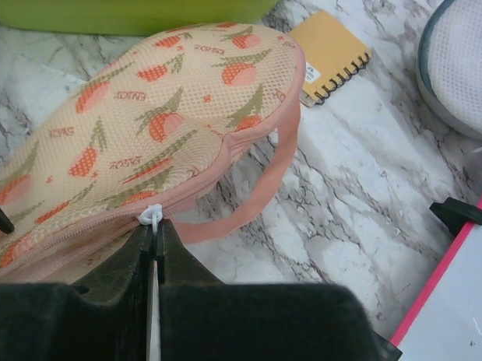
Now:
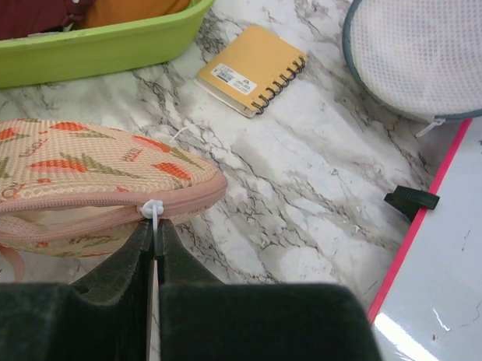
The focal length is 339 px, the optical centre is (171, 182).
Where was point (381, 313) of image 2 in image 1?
[419, 317]
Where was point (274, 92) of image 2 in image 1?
[336, 85]
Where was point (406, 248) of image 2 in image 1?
[449, 259]
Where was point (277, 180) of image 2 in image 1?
[329, 174]
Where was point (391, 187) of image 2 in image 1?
[434, 197]
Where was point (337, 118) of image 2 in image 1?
[391, 121]
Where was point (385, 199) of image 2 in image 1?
[431, 208]
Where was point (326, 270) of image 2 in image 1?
[365, 266]
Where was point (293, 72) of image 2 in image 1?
[357, 67]
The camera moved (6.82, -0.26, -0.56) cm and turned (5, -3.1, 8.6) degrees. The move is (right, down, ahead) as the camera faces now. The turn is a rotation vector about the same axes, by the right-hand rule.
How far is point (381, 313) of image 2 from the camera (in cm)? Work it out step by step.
In image 1: (419, 317)
Lens distortion: small
With the camera's turn undone = (419, 317) rotated by (-5, 3.1, -8.6) degrees = (480, 316)
Disparity in x = 480 − 381 = 99 px
Pixels from centre = 480 − 171 = 309 px
Depth = (focal length × move right − pixels from centre × move ahead) ÷ disparity = (339 × 6.82 − 309 × (-0.56)) ÷ 99 = (2311.98 − (-173.04)) ÷ 99 = 2485.02 ÷ 99 = 25.1 cm
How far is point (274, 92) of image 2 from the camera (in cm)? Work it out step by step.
In image 1: (336, 85)
Lens distortion: small
With the camera's turn undone = (336, 85) rotated by (-5, 3.1, -8.6) degrees = (340, 89)
Disparity in x = 340 − 274 = 66 px
Pixels from centre = 340 − 171 = 169 px
Depth = (focal length × move right − pixels from centre × move ahead) ÷ disparity = (339 × 6.82 − 169 × (-0.56)) ÷ 66 = (2311.98 − (-94.64)) ÷ 66 = 2406.62 ÷ 66 = 36.5 cm
